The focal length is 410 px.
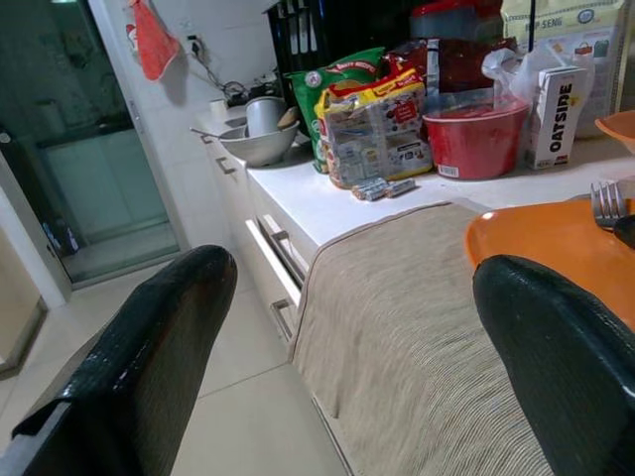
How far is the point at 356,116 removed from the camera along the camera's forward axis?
54.1cm

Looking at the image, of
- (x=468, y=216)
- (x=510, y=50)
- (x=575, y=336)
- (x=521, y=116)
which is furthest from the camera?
(x=510, y=50)

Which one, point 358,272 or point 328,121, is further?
point 328,121

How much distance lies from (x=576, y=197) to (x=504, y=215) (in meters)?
0.102

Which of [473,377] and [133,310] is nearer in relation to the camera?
[133,310]

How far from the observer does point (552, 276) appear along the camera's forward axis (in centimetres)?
8.0

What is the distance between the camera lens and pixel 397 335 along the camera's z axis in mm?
295

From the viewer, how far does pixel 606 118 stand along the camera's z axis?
0.463 m

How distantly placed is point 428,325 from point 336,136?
0.337 metres

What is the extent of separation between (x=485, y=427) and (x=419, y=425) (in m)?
0.056

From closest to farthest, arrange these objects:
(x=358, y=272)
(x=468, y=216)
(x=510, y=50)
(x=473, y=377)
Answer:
(x=473, y=377)
(x=358, y=272)
(x=468, y=216)
(x=510, y=50)

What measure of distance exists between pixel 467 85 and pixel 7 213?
1.799 meters

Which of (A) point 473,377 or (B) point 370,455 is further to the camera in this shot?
(B) point 370,455

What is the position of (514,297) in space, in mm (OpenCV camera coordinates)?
(41, 13, 85)

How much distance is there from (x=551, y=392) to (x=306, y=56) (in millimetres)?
754

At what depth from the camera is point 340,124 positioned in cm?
54.5

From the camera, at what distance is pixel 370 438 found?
0.321 metres

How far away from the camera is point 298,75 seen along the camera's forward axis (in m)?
0.622

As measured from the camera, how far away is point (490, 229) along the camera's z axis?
374 millimetres

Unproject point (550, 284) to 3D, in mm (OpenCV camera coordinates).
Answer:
(45, 9, 78)

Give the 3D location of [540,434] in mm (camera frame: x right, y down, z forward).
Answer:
(43, 39, 78)

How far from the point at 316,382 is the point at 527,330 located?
0.374 meters

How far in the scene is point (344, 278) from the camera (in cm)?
38.4
